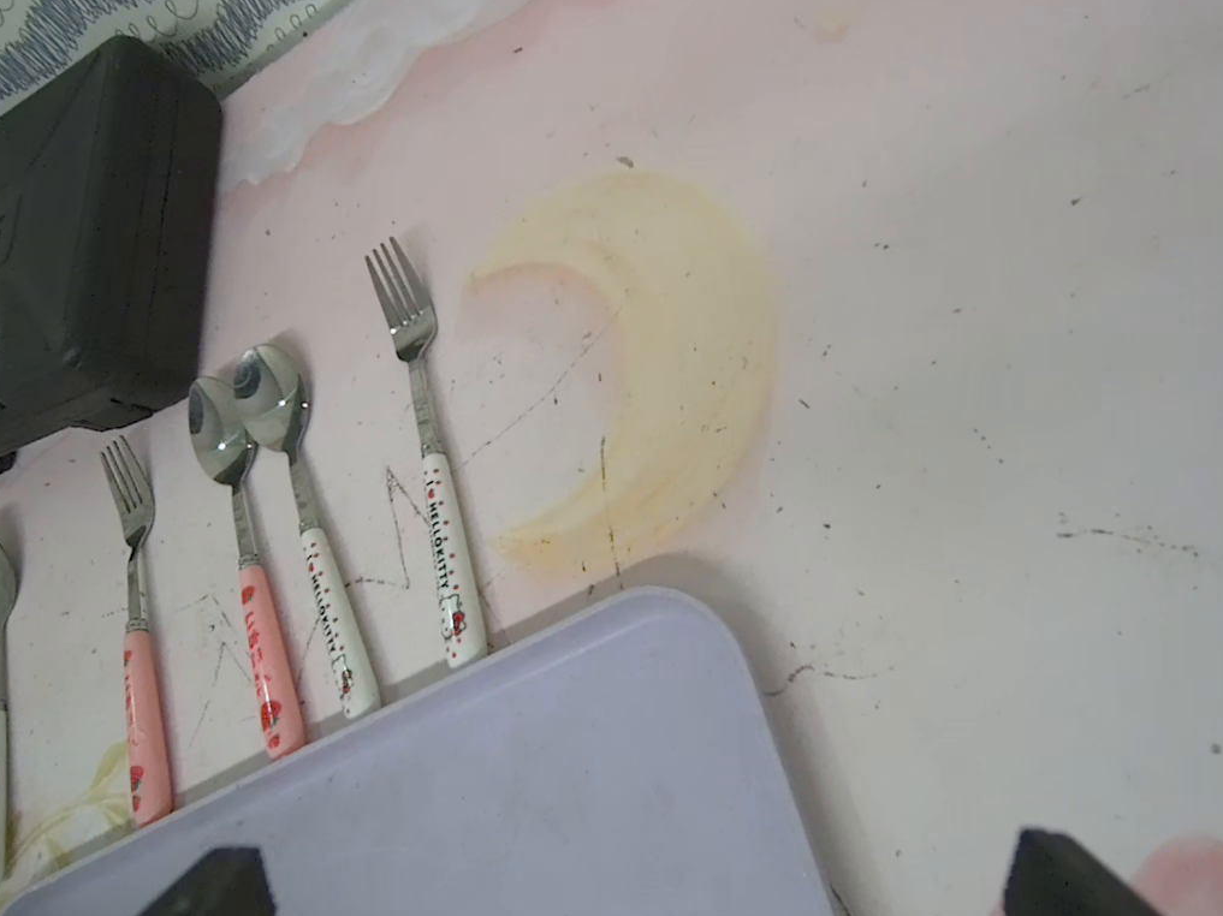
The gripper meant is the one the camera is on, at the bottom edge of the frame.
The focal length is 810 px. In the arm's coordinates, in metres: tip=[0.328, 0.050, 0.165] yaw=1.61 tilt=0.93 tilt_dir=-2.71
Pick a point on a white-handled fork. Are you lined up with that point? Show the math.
White-handled fork: pixel (439, 554)
Where the gripper would land if it went straight down: (882, 821)
Gap right in the image ≈ -0.157 m
Gap up in the image ≈ 0.082 m
Image right, in the arm's axes = (cos(yaw), sin(yaw)) = (cos(1.61), sin(1.61)) = (-0.039, 0.999)
Image up, in the arm's axes = (-sin(yaw), cos(yaw)) = (-0.999, -0.039)
Move = gap right * image right + gap up * image up = -0.157 * (-0.039, 0.999) + 0.082 * (-0.999, -0.039) = (-0.076, -0.160) m
Target = tip + move = (0.328, 0.050) + (-0.076, -0.160) = (0.252, -0.110) m
Length of the move = sqrt((-0.076)^2 + (-0.160)^2) = 0.177 m
Lined up (within 0.02 m)? 0.177 >= 0.02, so no
